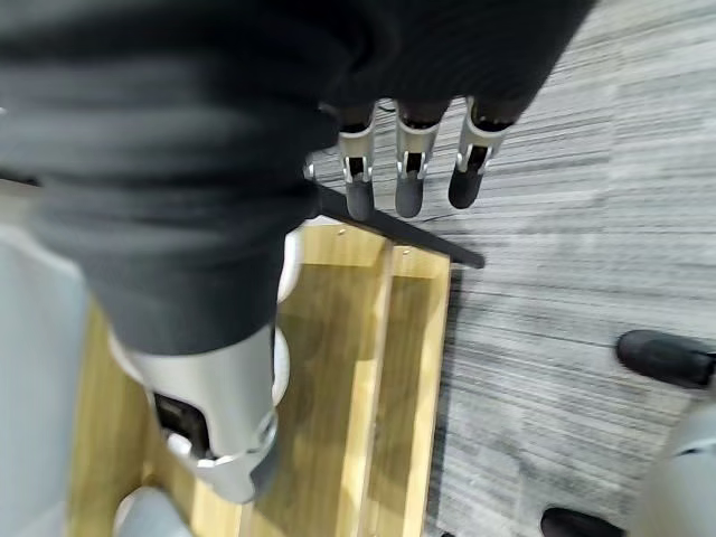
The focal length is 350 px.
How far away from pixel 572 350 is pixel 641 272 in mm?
149

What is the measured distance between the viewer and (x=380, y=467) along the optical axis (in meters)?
0.623

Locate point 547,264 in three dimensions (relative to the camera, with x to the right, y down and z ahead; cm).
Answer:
(34.5, -3.5, 58.8)

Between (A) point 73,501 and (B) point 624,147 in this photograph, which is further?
(B) point 624,147

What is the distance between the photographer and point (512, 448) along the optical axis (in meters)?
0.595

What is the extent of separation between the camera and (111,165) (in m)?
0.042

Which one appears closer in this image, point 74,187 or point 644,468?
point 74,187

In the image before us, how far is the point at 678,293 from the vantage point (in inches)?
19.06

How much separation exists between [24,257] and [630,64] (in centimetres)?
85.6

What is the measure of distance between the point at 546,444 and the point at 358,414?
1.111 feet

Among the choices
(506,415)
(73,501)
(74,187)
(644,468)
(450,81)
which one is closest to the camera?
(74,187)

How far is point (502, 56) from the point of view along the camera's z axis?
0.064m

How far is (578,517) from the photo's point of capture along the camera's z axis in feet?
1.705

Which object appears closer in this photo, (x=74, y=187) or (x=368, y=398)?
(x=74, y=187)

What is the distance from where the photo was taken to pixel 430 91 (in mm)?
75

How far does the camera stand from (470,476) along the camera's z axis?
63.5 cm

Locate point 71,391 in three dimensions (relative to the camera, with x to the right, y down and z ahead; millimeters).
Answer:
(-306, 120, 398)

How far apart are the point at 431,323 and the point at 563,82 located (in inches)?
18.37

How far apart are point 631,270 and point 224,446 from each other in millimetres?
643

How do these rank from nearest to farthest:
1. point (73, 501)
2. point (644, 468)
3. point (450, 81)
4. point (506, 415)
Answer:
1. point (450, 81)
2. point (73, 501)
3. point (644, 468)
4. point (506, 415)

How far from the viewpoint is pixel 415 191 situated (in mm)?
182

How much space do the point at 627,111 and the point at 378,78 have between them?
67.6 centimetres

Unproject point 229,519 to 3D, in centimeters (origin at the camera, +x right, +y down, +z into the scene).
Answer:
(-10.5, 22.1, 33.2)
